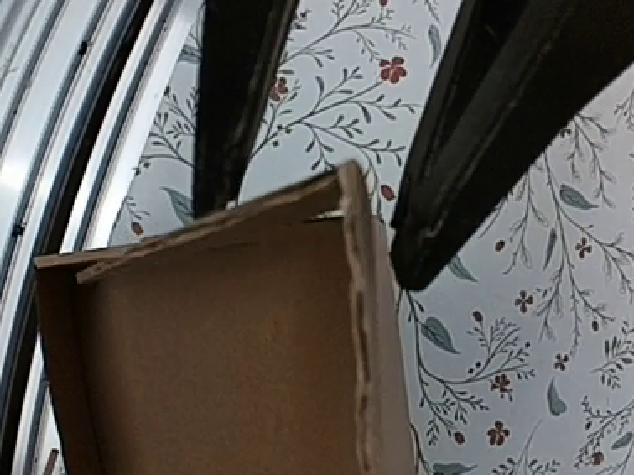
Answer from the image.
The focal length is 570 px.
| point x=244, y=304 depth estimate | 0.33 m |
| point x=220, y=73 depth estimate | 0.06 m |
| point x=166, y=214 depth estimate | 0.34 m |
